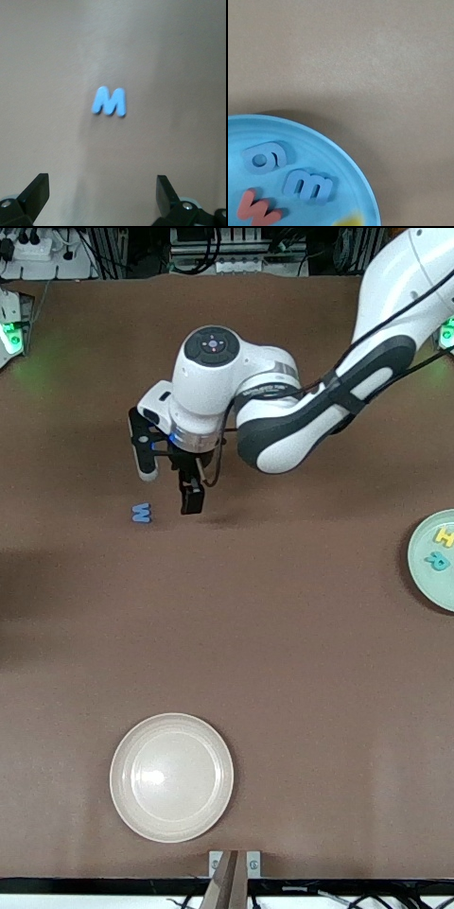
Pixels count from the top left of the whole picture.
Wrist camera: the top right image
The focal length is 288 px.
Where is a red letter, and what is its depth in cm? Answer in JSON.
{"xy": [257, 210], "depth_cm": 23.1}
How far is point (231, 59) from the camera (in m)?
0.222
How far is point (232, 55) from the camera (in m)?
0.222
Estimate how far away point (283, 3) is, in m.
0.221
